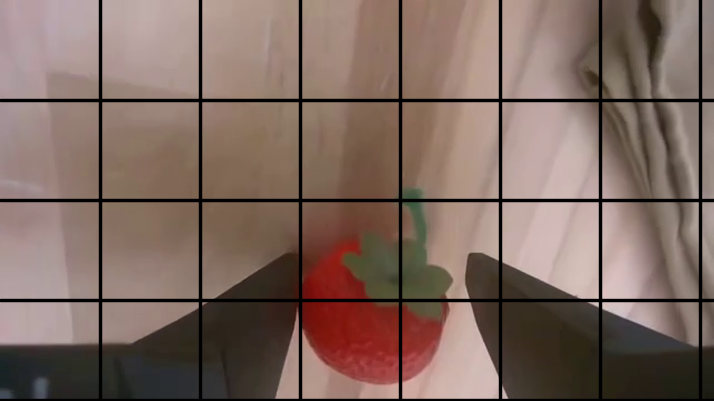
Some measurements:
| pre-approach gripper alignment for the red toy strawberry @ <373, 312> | Left: 6mm, down: 1mm |
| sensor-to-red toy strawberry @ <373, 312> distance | 90mm |
